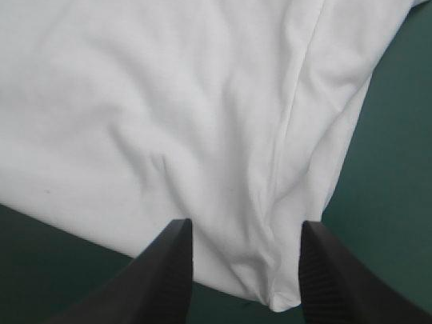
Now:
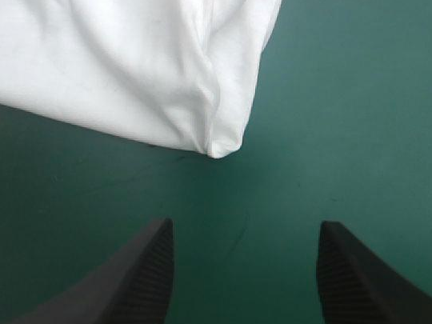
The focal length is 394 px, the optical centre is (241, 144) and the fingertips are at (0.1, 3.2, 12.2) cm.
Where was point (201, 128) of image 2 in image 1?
[264, 285]
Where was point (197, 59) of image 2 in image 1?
[259, 231]
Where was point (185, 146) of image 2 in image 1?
[249, 297]
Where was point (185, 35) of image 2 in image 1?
[250, 209]
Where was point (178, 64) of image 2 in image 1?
[244, 231]
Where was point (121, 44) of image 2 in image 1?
[201, 206]
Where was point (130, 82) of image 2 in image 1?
[206, 238]
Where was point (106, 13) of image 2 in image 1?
[191, 178]
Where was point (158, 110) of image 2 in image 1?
[228, 265]
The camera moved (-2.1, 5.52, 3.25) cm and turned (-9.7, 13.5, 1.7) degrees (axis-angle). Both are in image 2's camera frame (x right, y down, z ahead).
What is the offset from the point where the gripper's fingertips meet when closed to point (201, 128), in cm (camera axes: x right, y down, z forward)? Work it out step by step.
Match in image 1: (264, 285)
Lens distortion: small
With the camera's turn undone = (264, 285) rotated by (9.7, -13.5, -1.7) degrees = (174, 215)
Shift in y = 215 - 128 = 87 px
Pixels from centre = 215 - 144 = 71 px
Depth = (focal length · move down - pixels from centre · move ahead) / shift = (394 · 5.52 - 71 · 3.25) / 87 = (2174.88 - 230.75) / 87 = 1944.13 / 87 = 22.3 cm
Right of the camera = (x - centre x) · depth / focal length = (201 - 241) · 22.3 / 394 = -2.3 cm
Down from the camera = (y - centre y) · depth / focal length = (128 - 144) · 22.3 / 394 = -0.9 cm
Offset = (right, down, depth) - fingertips = (-2.3, -0.9, 22.3) - (0.1, 3.2, 12.2) = (-2.4, -4.1, 10.1) cm
Would closing now pinch that exact spot? no
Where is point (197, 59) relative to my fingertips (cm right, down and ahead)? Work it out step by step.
Match in image 1: (259, 231)
Lens distortion: small
With the camera's turn undone = (259, 231) rotated by (9.7, -13.5, -1.7) degrees = (167, 164)
Shift in y = 164 - 59 = 105 px
Pixels from centre = 164 - 144 = 20 px
Depth = (focal length · move down - pixels from centre · move ahead) / shift = (394 · 5.52 - 20 · 3.25) / 105 = (2174.88 - 65) / 105 = 2109.88 / 105 = 20.1 cm
Right of the camera = (x - centre x) · depth / focal length = (197 - 241) · 20.1 / 394 = -2.2 cm
Down from the camera = (y - centre y) · depth / focal length = (59 - 144) · 20.1 / 394 = -4.3 cm
Offset = (right, down, depth) - fingertips = (-2.2, -4.3, 20.1) - (0.1, 3.2, 12.2) = (-2.3, -7.5, 7.9) cm
Would closing now pinch that exact spot? no
